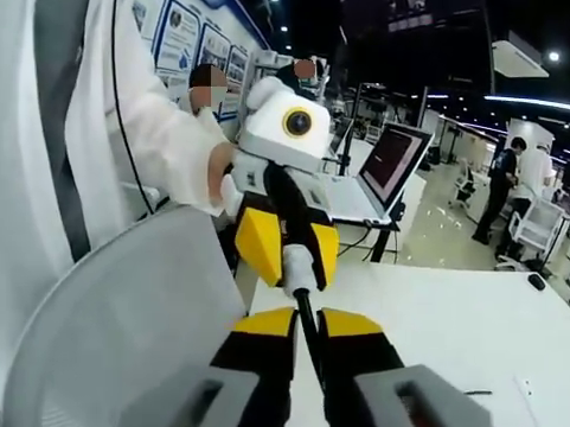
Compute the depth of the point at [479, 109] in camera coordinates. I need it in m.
3.978 m
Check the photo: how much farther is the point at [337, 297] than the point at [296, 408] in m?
0.247 m
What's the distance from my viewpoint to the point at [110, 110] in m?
0.244 m
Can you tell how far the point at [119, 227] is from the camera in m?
0.255 m
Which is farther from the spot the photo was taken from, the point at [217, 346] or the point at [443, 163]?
The point at [443, 163]
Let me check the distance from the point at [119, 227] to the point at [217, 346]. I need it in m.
0.237 m
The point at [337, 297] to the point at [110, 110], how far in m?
0.546 m
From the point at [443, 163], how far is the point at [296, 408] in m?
5.815 m
